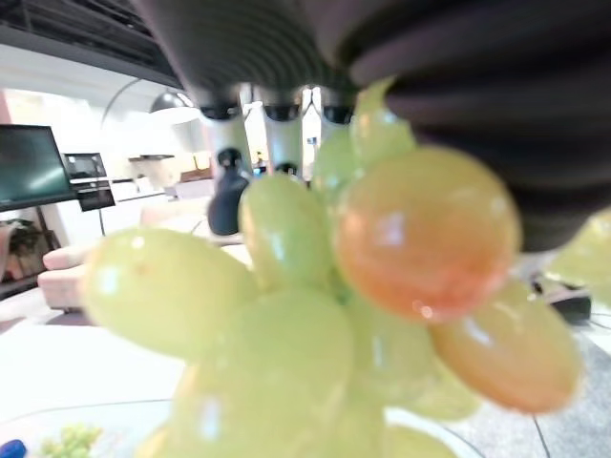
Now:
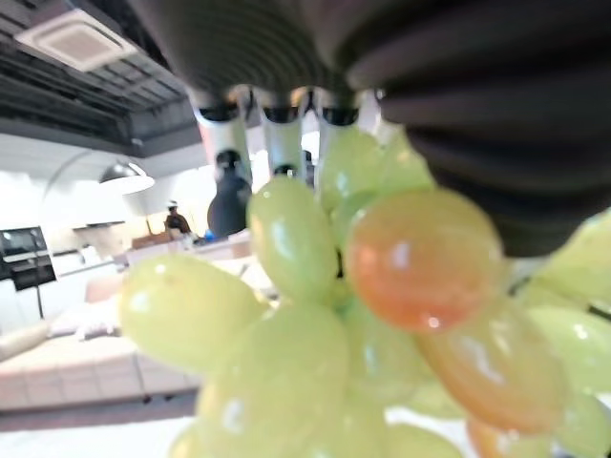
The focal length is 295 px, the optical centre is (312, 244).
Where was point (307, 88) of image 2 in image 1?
on the gripper
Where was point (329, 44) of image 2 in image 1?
on the gripper
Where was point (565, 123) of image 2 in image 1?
on the gripper
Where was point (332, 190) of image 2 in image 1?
moved
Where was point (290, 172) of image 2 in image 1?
on the gripper
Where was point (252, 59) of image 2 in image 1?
on the gripper
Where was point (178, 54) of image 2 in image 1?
on the gripper
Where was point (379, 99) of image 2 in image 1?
on the gripper
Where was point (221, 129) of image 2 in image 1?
on the gripper
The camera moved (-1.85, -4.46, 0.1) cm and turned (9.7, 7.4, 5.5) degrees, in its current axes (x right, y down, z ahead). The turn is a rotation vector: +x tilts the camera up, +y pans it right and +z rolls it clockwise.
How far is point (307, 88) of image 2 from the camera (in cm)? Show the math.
Same point in image 1: it moves with the camera, so can't triangulate
Depth ≈ 9.8 cm
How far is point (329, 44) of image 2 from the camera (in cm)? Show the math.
Same point in image 1: it moves with the camera, so can't triangulate
Depth ≈ 6.2 cm
